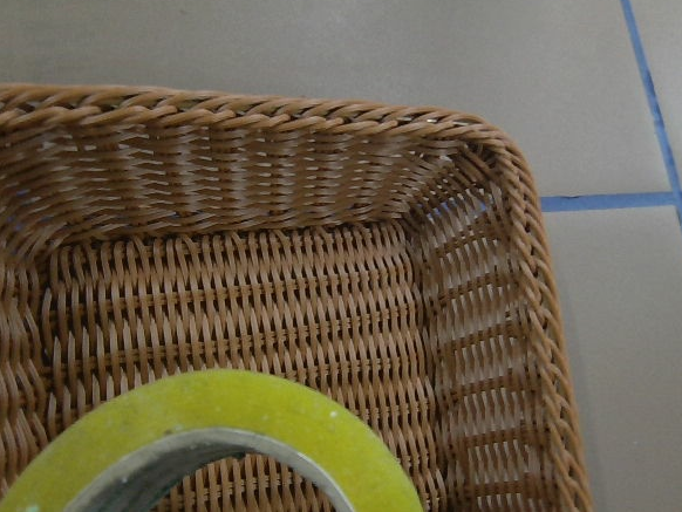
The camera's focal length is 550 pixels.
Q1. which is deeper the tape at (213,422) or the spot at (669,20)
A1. spot at (669,20)

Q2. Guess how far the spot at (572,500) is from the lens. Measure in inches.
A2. 8.5

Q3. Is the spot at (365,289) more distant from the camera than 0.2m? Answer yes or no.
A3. Yes.

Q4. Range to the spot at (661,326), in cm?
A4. 34.4

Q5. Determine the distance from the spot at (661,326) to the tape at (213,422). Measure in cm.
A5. 32.0

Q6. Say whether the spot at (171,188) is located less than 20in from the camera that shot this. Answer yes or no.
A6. Yes.

